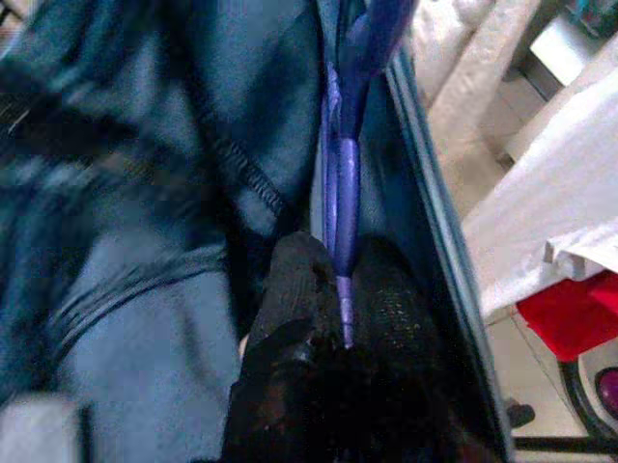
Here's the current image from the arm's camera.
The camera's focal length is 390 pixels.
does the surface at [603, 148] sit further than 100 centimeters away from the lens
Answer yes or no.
No

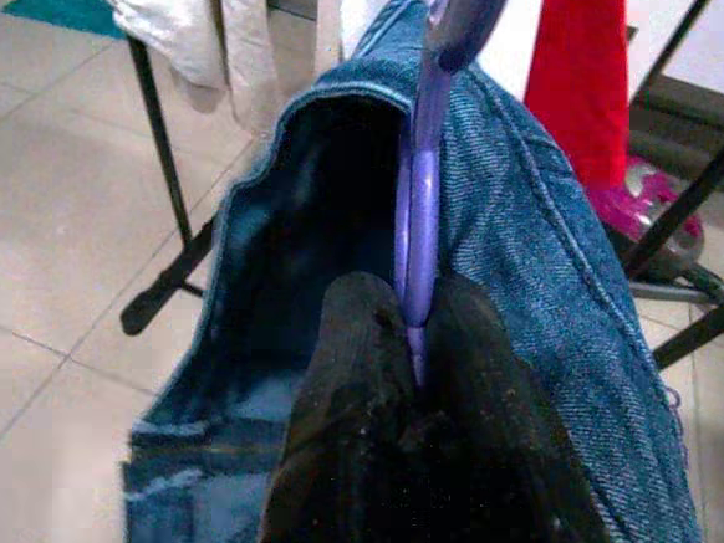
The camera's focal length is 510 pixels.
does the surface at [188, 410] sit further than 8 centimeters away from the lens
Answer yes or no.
Yes

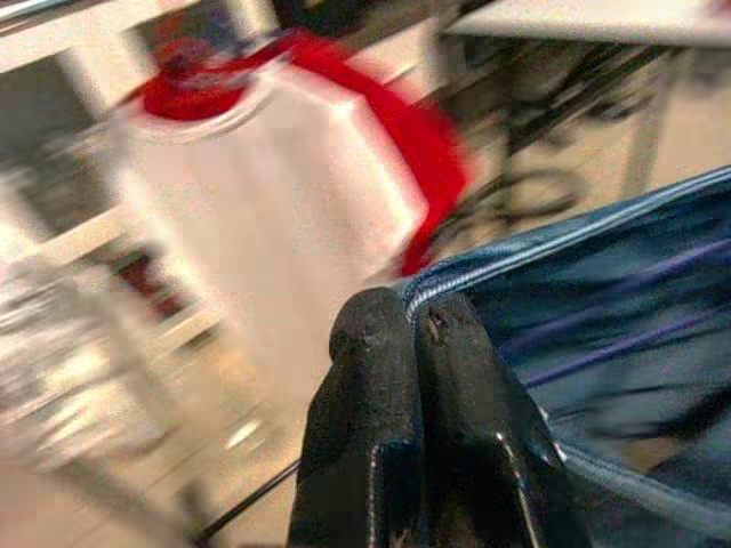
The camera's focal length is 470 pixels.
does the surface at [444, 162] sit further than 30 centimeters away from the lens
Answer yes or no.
Yes

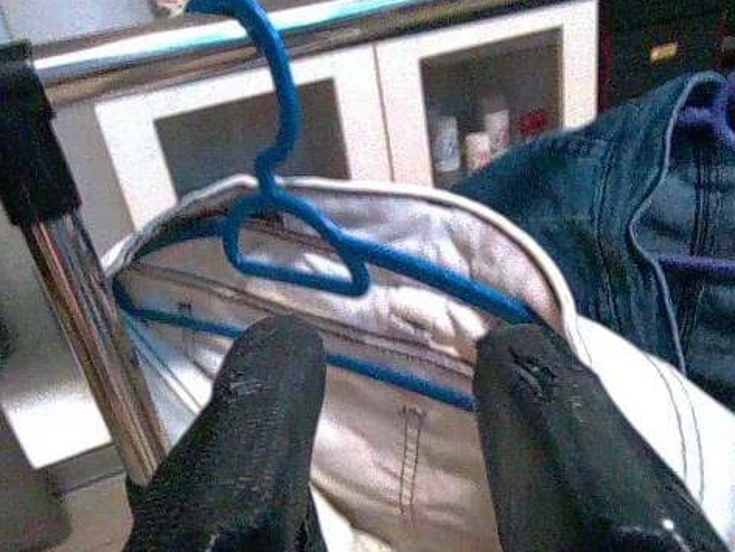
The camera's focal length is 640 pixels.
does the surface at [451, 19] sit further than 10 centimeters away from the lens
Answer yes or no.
Yes

